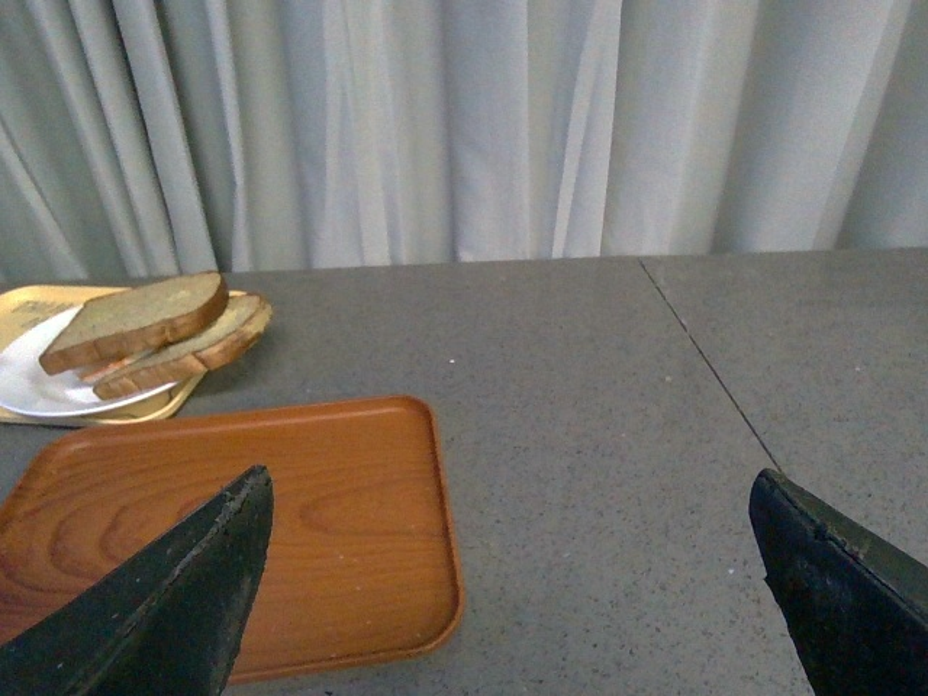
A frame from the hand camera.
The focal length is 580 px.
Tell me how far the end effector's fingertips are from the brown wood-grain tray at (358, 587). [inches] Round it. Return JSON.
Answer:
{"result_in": 11}
